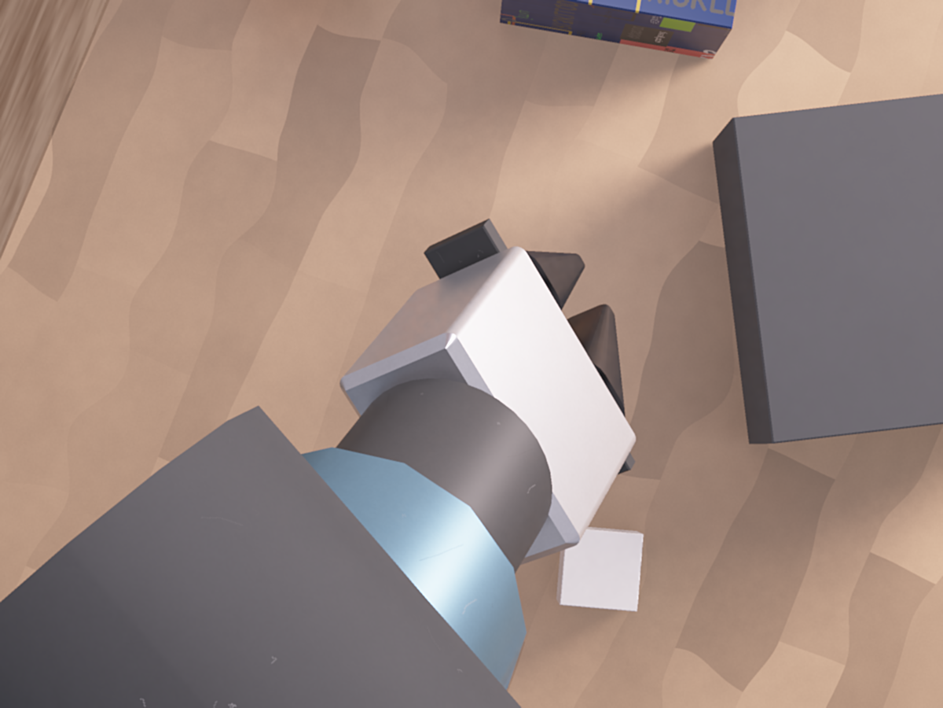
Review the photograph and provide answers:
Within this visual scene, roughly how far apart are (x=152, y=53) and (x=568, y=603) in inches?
13.31

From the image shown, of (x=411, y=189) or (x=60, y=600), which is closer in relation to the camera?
(x=60, y=600)

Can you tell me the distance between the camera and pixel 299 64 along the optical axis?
3.274 ft

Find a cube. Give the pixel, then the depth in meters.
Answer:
[601,570], 0.951 meters

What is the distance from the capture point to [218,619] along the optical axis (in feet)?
1.32

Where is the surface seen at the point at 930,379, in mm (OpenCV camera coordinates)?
(209, 12, 917)

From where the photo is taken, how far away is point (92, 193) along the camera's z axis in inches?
39.14

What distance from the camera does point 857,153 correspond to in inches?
36.29

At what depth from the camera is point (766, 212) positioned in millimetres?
920

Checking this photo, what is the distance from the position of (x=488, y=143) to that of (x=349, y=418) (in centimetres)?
15.2

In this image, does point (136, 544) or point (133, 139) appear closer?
point (136, 544)

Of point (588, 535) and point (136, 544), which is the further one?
point (588, 535)

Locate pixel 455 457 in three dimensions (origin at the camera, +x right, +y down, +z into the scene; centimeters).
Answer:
(-0.4, 2.6, 51.4)

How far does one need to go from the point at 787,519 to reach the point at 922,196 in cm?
17.5

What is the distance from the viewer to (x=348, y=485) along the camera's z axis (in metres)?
0.47

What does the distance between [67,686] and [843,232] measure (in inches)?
23.30

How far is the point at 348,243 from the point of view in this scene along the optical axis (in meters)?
0.99

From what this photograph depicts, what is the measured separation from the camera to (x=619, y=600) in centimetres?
95.0
